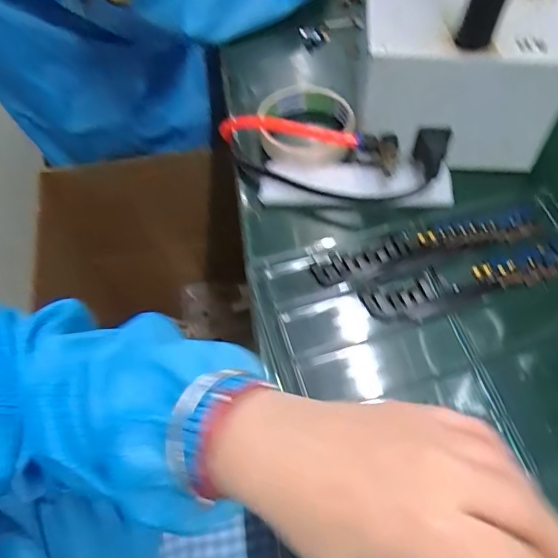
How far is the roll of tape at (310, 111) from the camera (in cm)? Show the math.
Edges: (256, 111), (353, 111)
Physical span ~ 8.7 cm
Span in the image = 353 - 256 = 97 px
Focal length ~ 470 px
Distance = focal length * physical span / span in the image = 470 * 8.7 / 97 = 42.2 cm
